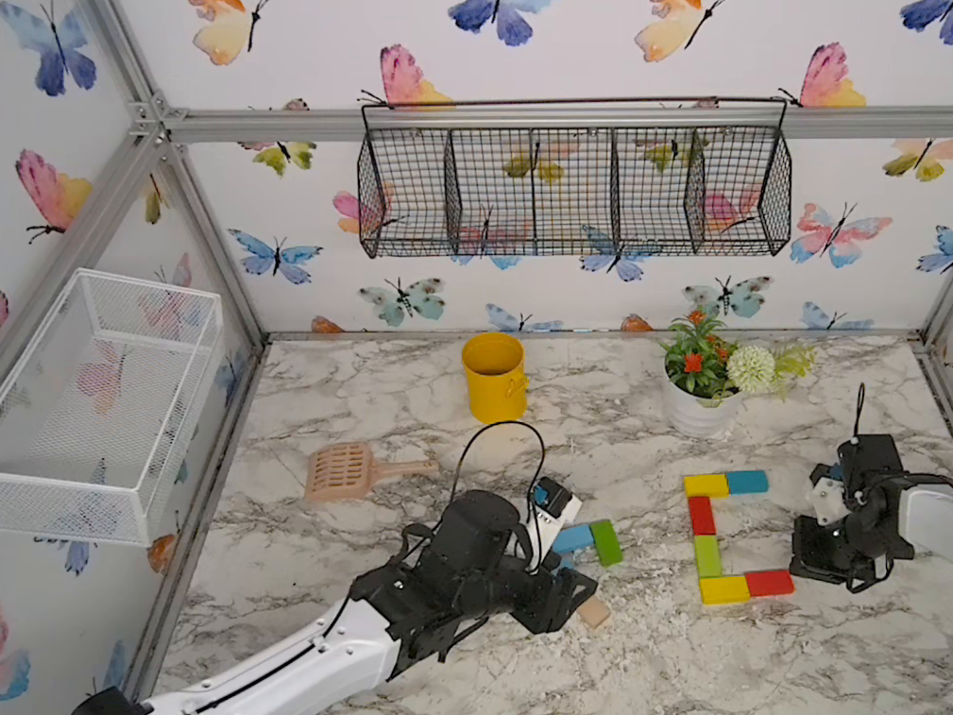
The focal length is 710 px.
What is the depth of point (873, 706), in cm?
84.8
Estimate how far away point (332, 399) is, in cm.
115.3
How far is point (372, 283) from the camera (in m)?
1.200
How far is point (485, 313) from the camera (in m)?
1.246
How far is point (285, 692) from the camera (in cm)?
49.4
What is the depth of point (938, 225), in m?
1.111
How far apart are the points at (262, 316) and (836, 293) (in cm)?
98.7
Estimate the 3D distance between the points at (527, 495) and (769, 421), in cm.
56.1
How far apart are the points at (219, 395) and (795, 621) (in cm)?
95.8
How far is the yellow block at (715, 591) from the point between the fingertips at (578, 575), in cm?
22.4
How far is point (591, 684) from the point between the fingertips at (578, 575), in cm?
15.6
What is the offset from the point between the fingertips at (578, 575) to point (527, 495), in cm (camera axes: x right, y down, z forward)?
-5.3, -10.6, -11.0
